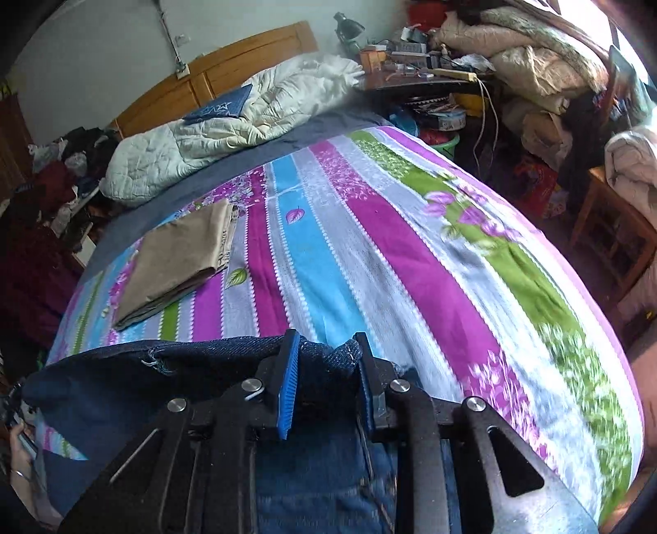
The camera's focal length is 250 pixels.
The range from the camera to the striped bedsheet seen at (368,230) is 36.9 centimeters.
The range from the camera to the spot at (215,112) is 90.1 centimeters.
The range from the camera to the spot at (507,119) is 79.0 centimeters.
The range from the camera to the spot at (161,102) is 106.4 centimeters.
